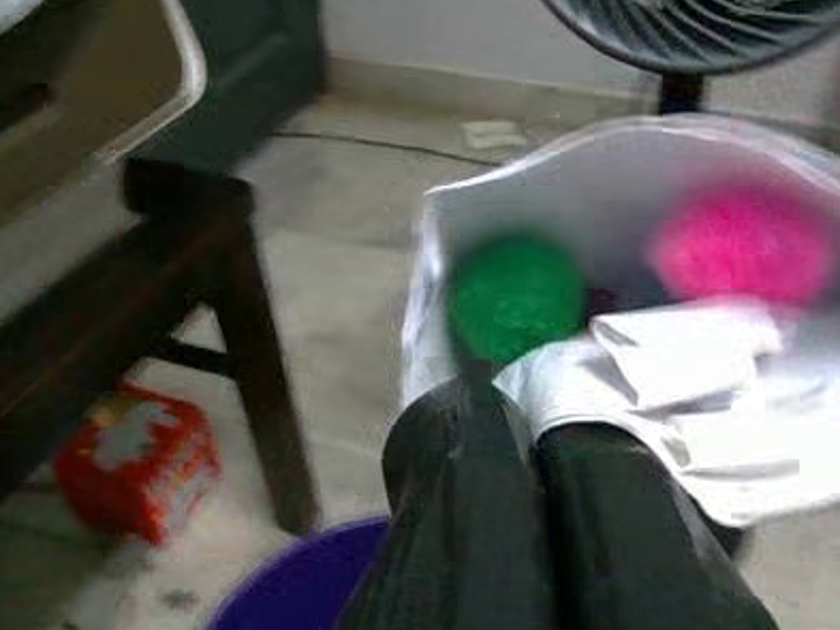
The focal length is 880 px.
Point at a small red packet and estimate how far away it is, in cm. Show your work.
Pixel: (131, 460)
Edge pixels: (90, 524), (190, 402)
Apparent span = sqrt((190 - 90)^2 + (524 - 402)^2) = 158 px
True span ≈ 16.9 cm
Distance = focal length * true span / apparent span = 880 * 16.9 / 158 = 94.1 cm
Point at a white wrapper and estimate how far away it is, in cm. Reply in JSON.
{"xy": [779, 338], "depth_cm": 11.8}
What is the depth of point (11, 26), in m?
0.45
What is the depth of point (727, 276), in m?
0.12
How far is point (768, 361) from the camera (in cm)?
11.8
